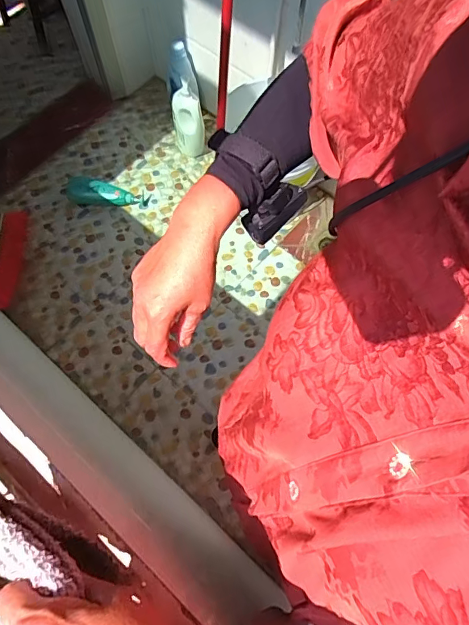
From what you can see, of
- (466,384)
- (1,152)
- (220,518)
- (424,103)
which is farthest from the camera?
(1,152)

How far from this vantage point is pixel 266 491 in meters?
0.331

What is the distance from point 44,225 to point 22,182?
21.3 cm

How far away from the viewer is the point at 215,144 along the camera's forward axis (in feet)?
1.408

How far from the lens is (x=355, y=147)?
12.56 inches

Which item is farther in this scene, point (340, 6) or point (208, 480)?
point (208, 480)

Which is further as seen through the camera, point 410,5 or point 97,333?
point 97,333

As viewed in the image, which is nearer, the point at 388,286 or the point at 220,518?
the point at 388,286

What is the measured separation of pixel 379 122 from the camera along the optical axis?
0.304 metres

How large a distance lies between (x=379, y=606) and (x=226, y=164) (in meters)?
0.354

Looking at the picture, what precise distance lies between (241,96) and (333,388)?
1.334m

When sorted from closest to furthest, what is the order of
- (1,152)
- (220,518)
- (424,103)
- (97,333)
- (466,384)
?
1. (466,384)
2. (424,103)
3. (220,518)
4. (97,333)
5. (1,152)

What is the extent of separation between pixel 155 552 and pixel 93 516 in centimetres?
23.1

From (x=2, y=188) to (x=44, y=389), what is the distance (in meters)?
0.873

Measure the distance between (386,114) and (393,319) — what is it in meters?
0.146

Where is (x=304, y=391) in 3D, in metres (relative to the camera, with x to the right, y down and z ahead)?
(0.043, 0.049, 0.277)

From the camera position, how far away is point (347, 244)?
0.867 ft

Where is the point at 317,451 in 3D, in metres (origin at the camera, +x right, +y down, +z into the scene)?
(0.048, 0.081, 0.262)

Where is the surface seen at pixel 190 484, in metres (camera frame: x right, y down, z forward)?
(-0.126, 0.492, 1.287)

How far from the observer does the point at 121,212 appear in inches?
64.19

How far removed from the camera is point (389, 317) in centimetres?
23.9

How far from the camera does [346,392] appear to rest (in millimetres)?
250

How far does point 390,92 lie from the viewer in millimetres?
288
